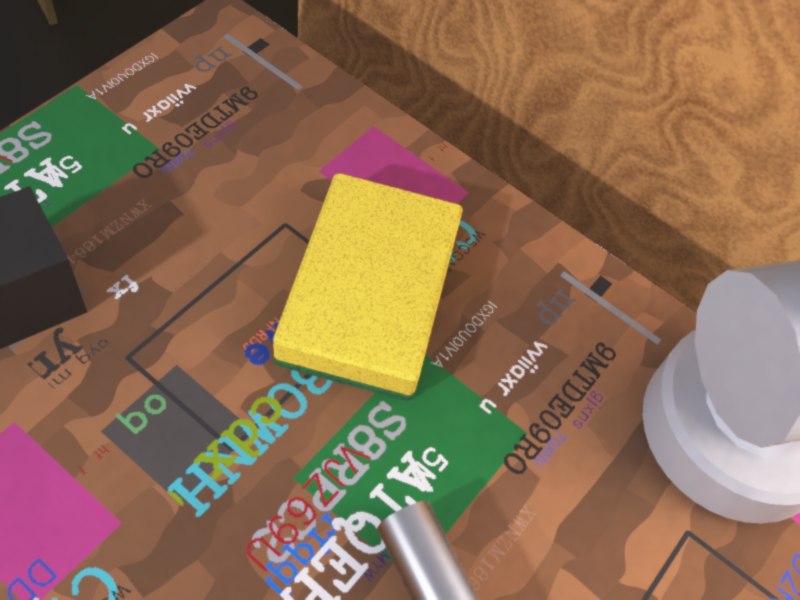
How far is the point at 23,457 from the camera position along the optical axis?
41.5cm

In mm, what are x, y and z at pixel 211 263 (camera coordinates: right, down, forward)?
(-102, -20, 482)

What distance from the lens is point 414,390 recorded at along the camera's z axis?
0.45 m

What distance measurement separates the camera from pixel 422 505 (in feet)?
1.31

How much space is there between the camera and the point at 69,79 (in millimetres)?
1676

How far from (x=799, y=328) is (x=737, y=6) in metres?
0.20

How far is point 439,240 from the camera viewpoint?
18.73 inches

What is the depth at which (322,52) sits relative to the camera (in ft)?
2.36

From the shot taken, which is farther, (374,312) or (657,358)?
(657,358)

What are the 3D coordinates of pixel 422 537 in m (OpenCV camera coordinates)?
(0.010, 0.103, 0.390)

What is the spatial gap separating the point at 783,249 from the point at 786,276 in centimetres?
20.2

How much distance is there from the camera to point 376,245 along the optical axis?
469 millimetres

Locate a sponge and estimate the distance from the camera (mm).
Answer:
(368,287), 455 mm

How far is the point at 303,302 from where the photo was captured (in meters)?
0.45

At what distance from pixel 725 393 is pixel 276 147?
0.29m

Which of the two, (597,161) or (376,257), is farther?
(597,161)

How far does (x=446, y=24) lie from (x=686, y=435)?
12.99 inches

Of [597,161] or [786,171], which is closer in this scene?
[786,171]
